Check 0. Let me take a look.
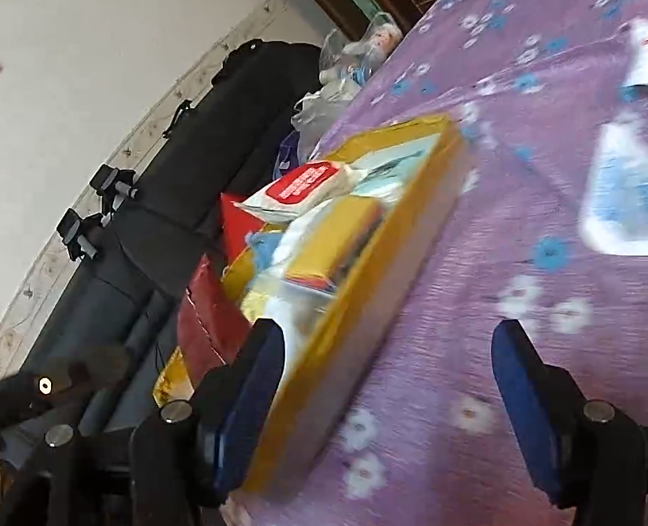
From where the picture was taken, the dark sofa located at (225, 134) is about 1.325 m away.
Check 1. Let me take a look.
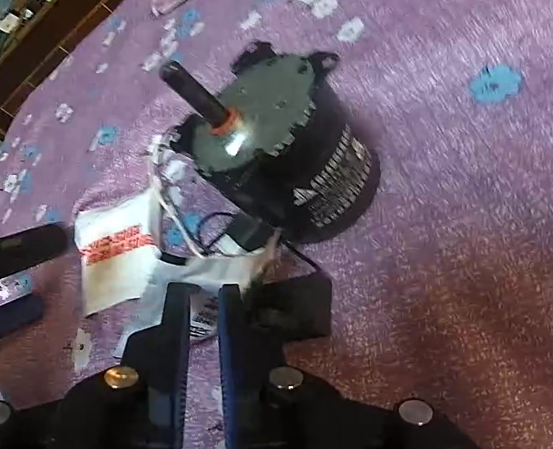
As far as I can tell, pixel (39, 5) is 0.969 m from the camera.
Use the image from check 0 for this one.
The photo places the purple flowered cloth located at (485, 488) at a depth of 0.157 m.
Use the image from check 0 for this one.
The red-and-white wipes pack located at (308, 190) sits 0.371 m from the camera.
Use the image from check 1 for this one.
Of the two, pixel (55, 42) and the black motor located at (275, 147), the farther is pixel (55, 42).
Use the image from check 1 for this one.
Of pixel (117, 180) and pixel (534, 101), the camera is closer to pixel (534, 101).
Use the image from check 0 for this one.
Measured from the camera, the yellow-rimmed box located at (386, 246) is 0.254 m away.
